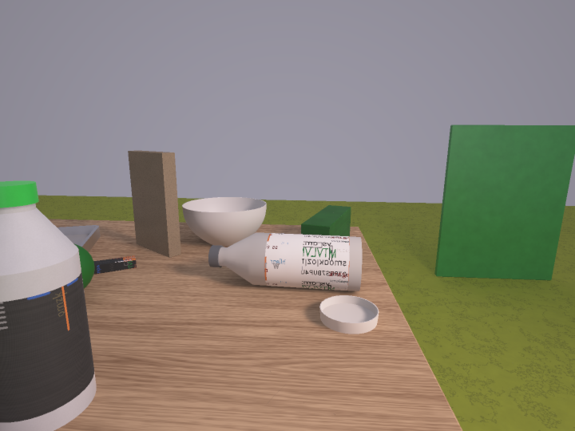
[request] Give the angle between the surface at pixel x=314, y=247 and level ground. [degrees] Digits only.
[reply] 38
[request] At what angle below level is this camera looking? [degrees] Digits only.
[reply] 13
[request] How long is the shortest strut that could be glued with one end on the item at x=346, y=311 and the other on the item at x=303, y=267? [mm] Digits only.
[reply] 19
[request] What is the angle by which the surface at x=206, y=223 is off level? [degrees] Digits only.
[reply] 77
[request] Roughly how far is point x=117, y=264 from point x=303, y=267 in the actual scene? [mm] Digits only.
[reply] 283
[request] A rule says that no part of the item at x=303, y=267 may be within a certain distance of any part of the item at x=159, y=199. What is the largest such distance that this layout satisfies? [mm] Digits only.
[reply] 118
